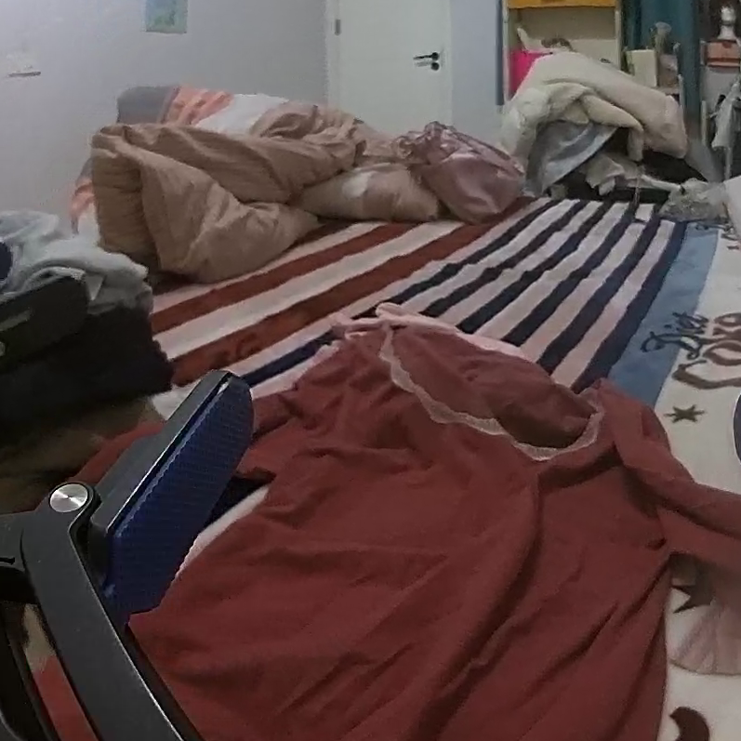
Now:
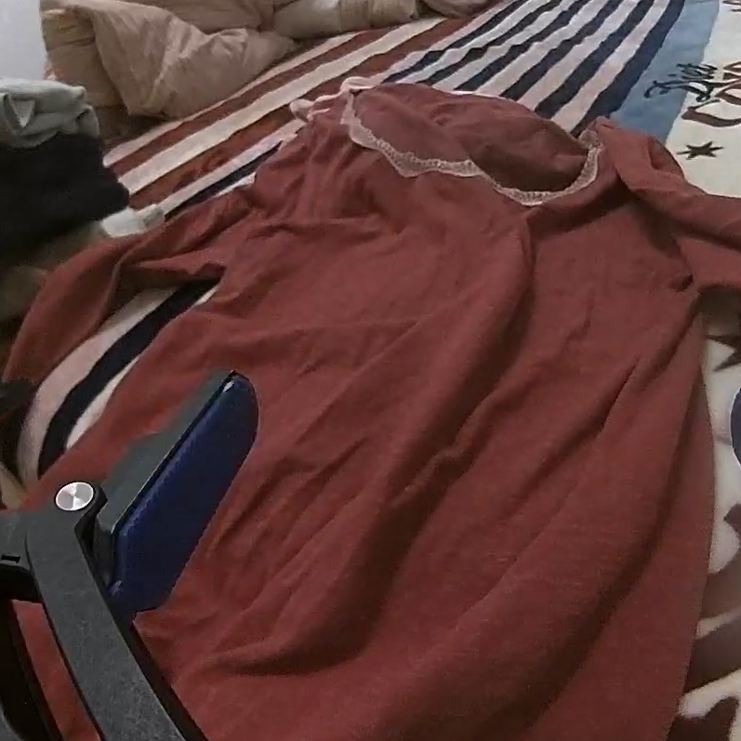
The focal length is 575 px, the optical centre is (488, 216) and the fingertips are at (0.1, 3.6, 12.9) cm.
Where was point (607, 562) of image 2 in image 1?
[588, 740]
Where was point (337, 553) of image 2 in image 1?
[396, 724]
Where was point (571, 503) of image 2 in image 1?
[563, 700]
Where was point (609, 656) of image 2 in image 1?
out of view
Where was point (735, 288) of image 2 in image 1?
[696, 556]
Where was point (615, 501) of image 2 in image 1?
[595, 701]
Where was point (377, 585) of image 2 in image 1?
out of view
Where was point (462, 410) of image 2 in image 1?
[487, 631]
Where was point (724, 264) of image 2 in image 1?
[691, 535]
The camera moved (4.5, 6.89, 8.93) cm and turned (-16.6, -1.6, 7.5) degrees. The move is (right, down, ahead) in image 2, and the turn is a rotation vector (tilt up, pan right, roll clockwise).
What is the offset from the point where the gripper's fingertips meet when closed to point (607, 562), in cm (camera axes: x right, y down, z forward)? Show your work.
Same point in image 1: (588, 740)
Lens distortion: too large to triangulate
Depth by eye ~ 16.1 cm
Right of the camera ~ 3.9 cm
Down from the camera ~ 11.4 cm
From the fingertips = (right, down, depth) - fingertips = (3.9, 11.4, 16.1) - (0.1, 3.6, 12.9) = (3.8, 7.8, 3.2) cm
Between the fingers? no
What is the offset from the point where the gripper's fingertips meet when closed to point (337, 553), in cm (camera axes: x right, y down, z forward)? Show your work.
Same point in image 1: (396, 724)
Lens distortion: too large to triangulate
Depth by eye ~ 17.9 cm
Right of the camera ~ -5.5 cm
Down from the camera ~ 12.4 cm
From the fingertips = (right, down, depth) - fingertips = (-5.5, 12.4, 17.9) - (0.1, 3.6, 12.9) = (-5.6, 8.8, 5.0) cm
Between the fingers? no
